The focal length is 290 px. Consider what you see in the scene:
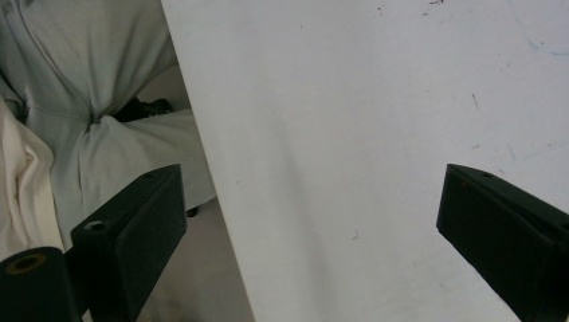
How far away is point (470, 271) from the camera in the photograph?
0.773 ft

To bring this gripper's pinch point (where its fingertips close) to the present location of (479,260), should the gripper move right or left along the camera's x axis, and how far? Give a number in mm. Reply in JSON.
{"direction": "right", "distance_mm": 46}

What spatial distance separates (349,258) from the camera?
0.239 meters

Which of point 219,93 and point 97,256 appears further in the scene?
point 219,93

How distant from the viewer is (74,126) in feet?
1.288

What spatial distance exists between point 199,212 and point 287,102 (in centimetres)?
71.3

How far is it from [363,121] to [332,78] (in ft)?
0.152

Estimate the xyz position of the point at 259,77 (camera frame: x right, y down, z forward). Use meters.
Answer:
(-0.021, -0.073, 0.257)

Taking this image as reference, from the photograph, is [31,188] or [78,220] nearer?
[31,188]

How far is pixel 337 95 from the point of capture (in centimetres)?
25.4

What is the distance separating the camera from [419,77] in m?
0.254

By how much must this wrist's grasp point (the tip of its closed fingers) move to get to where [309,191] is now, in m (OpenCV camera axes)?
(0.012, 0.019, 0.133)

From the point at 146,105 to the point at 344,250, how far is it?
2.515 ft

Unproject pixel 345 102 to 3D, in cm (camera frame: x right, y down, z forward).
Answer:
(5.3, -5.0, 25.3)

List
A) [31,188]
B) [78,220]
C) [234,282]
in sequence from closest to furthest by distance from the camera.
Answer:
[31,188], [78,220], [234,282]

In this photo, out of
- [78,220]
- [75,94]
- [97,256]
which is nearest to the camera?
[97,256]

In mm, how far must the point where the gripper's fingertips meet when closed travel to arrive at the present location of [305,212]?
137

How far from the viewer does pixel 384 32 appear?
0.259 metres

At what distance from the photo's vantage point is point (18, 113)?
1.134ft

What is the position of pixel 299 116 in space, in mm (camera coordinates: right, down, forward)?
(14, -38, 253)

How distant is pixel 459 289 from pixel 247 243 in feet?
0.578

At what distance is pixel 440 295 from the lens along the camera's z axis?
234 millimetres

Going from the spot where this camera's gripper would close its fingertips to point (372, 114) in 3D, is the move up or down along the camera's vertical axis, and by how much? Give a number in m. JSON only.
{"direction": "up", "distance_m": 0.046}

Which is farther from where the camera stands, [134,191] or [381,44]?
[381,44]

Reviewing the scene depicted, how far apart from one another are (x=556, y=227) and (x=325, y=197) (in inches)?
7.31

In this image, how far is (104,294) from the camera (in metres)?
0.063

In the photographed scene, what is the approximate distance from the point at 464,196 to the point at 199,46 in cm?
24.7
